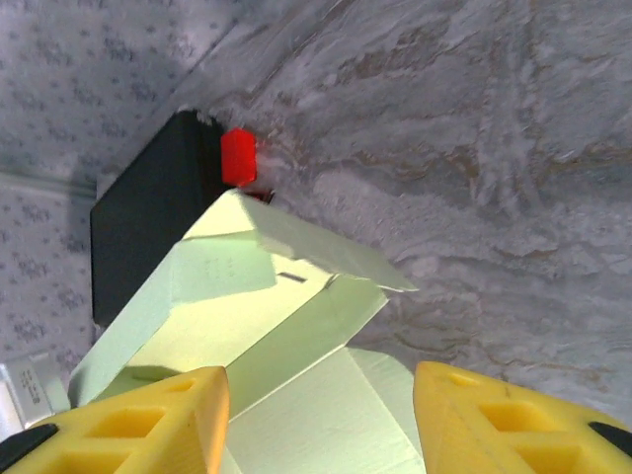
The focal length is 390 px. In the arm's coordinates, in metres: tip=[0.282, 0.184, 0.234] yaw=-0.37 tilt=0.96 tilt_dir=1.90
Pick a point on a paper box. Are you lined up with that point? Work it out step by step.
Paper box: pixel (247, 286)
Where the gripper would land if it went straight down: (545, 345)
Error right in the image ≈ -0.066 m
Error up in the image ≈ 0.031 m
Image right, in the arm's axes = (cos(yaw), sin(yaw)) = (cos(-0.37), sin(-0.37)) = (0.932, -0.362)
Image up, in the arm's axes = (-sin(yaw), cos(yaw)) = (0.362, 0.932)
Move = error right × image right + error up × image up = -0.066 × (0.932, -0.362) + 0.031 × (0.362, 0.932) = (-0.050, 0.053) m
Target = tip + move = (0.282, 0.184) + (-0.050, 0.053) = (0.232, 0.237) m
Distance to move = √((-0.050)² + 0.053²) = 0.073 m
Lined up (within 0.02 m)? 0.073 ≥ 0.02, so no
